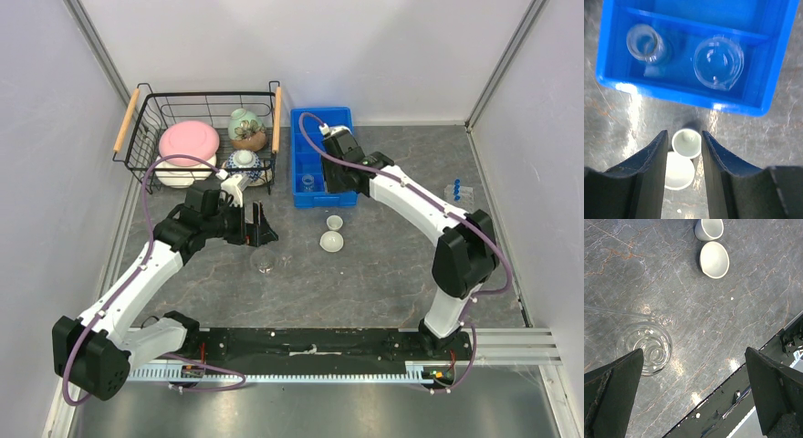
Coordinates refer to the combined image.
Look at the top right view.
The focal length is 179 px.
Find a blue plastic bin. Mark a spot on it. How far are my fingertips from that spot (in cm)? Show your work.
Where the fingertips would meet: at (684, 135), depth ≈ 14.9 cm
Blue plastic bin: at (756, 109), depth ≈ 19.8 cm
Forward = object depth - fingertip depth = 19.8 - 14.9 = 4.9 cm
Right of the fingertips ≈ 7.9 cm
Down from the fingertips ≈ -2.1 cm
Distance = √(forward² + right² + down²) = √(4.9² + 7.9² + (-2.1)²) = 9.5 cm
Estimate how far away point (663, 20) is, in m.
0.217
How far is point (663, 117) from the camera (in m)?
0.291
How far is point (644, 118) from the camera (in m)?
0.292
